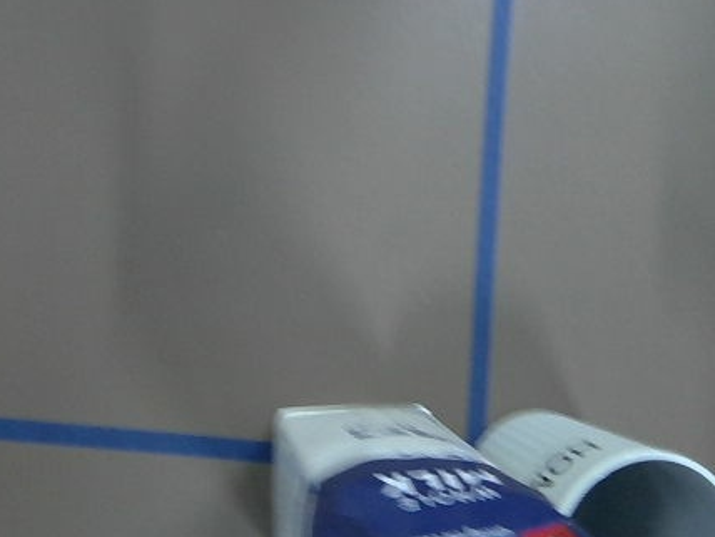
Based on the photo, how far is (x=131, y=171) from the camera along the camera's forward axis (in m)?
0.36

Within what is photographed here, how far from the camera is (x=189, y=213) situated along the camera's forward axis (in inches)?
14.35

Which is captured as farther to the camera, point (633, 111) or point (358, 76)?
point (633, 111)

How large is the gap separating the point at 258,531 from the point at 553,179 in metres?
0.23

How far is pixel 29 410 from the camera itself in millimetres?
350

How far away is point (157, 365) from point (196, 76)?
139 millimetres

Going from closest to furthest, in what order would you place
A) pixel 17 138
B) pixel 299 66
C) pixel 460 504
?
pixel 460 504, pixel 17 138, pixel 299 66

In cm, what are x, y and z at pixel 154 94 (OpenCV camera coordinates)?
(-9.7, -8.3, 36.0)

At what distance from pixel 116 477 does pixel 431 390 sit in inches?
6.13

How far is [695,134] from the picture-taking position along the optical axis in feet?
1.37

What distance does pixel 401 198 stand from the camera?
1.265 ft

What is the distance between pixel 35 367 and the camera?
13.81 inches

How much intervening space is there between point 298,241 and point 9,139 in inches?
5.63

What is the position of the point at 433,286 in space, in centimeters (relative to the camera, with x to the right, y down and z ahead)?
(3.7, 0.9, 38.9)

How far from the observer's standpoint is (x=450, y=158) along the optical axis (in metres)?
0.39

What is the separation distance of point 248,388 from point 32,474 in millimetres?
105

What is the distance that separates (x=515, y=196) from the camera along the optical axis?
1.305 feet

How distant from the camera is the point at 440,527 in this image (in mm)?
239

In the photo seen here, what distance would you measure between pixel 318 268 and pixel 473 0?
15.7 centimetres

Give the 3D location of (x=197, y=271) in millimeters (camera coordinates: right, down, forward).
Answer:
(-76, 2, 365)

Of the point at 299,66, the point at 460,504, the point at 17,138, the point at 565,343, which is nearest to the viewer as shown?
the point at 460,504

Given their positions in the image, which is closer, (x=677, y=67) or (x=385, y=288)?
(x=385, y=288)

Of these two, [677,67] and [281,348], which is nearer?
[281,348]
